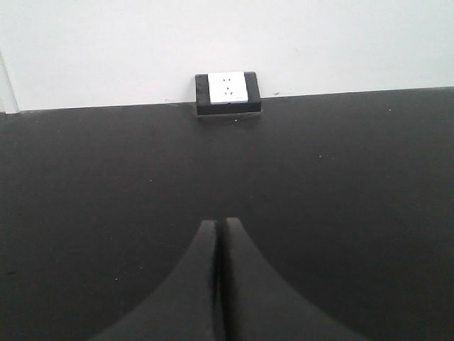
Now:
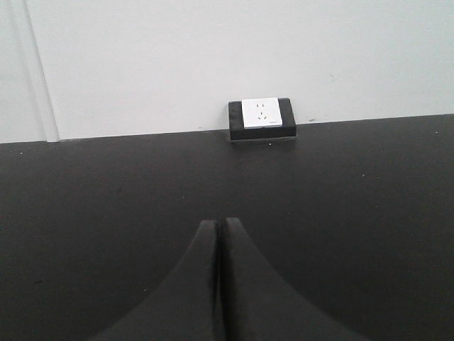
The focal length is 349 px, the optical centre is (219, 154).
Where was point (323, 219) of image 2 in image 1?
[283, 202]
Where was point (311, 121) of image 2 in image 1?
[275, 94]
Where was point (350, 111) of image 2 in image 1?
[313, 86]
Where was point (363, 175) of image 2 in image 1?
[322, 155]
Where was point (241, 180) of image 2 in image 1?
[208, 161]
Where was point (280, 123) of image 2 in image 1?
[246, 99]
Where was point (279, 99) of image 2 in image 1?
[245, 73]
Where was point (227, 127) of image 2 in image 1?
[193, 100]
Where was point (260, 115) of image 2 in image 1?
[227, 90]
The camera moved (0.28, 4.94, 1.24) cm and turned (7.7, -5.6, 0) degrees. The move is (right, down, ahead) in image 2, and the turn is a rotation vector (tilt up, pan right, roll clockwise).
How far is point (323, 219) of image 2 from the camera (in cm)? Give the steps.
In image 1: (283, 202)
Lens distortion: small
Corrected for the turn = (283, 202) rotated by (-7.7, 5.6, 0) degrees = (321, 253)
Shift in y = 253 − 219 = 34 px
Pixels from centre = 253 − 154 = 99 px
Depth = (focal length × move down − pixels from centre × move ahead) ÷ shift = (349 × 4.94 − 99 × 1.24) ÷ 34 = (1724.06 − 122.76) ÷ 34 = 1601.3 ÷ 34 = 47.1 cm
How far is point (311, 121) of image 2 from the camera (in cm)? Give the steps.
In image 1: (275, 94)
Lens distortion: small
Corrected for the turn = (275, 94) rotated by (-7.7, 5.6, 0) degrees = (310, 141)
Shift in y = 141 − 121 = 20 px
Pixels from centre = 141 − 154 = -13 px
Depth = (focal length × move down − pixels from centre × move ahead) ÷ shift = (349 × 4.94 − (-13) × 1.24) ÷ 20 = (1724.06 − (-16.12)) ÷ 20 = 1740.18 ÷ 20 = 87.0 cm
